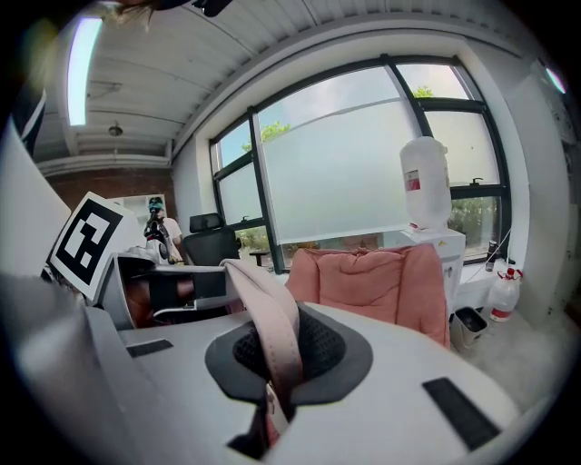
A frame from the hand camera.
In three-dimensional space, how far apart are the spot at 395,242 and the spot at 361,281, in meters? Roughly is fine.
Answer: 0.95 m
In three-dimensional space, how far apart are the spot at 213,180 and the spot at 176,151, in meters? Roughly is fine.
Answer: 1.17 m
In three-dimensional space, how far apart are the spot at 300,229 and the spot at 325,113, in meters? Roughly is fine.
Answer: 1.29 m
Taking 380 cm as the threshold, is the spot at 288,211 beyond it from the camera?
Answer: no
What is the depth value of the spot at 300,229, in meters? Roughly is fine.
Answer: 1.53 m
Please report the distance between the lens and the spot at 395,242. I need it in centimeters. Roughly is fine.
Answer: 115 cm
